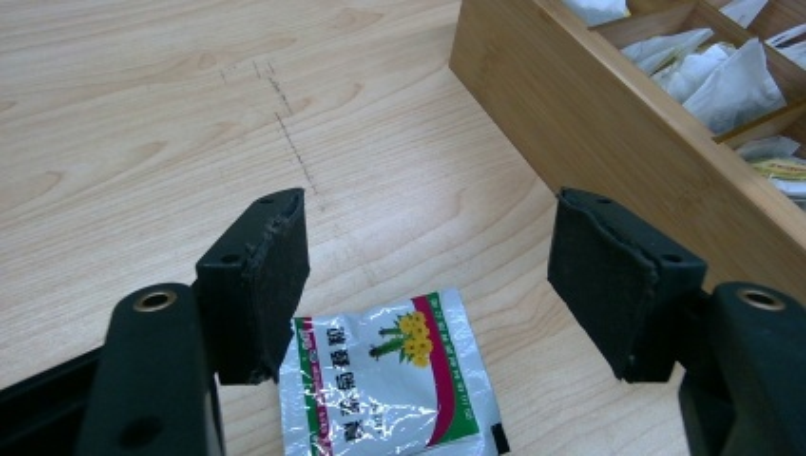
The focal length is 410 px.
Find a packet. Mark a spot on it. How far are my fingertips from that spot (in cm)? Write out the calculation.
Where the fingertips would meet: at (439, 235), depth: about 11.2 cm
Packet: at (390, 390), depth: about 15.7 cm
Forward = object depth - fingertip depth = 15.7 - 11.2 = 4.5 cm
Right of the fingertips: about -1.5 cm
Down from the fingertips: about 6.0 cm
Distance = sqrt(forward^2 + right^2 + down^2) = sqrt(4.5^2 + (-1.5)^2 + 6.0^2) = 7.6 cm
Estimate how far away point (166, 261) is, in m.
0.187
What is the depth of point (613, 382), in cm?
17.4
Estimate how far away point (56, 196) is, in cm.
20.0
